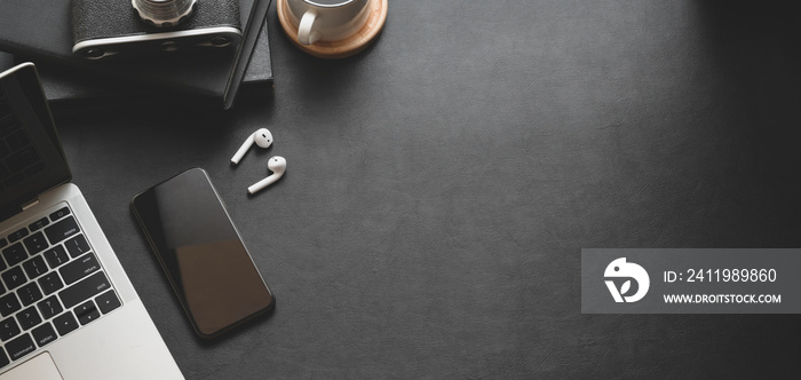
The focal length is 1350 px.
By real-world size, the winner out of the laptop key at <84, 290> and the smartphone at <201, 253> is the smartphone.
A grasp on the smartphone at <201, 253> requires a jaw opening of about 7 cm.
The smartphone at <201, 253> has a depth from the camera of 119 cm.
